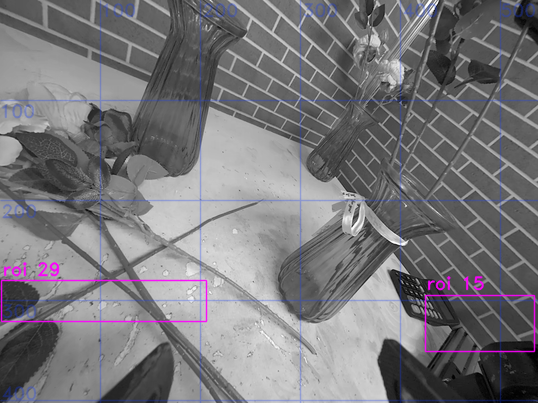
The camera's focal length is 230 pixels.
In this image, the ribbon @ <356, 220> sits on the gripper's right.
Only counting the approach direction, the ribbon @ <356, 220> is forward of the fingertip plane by 15.5 centimeters.
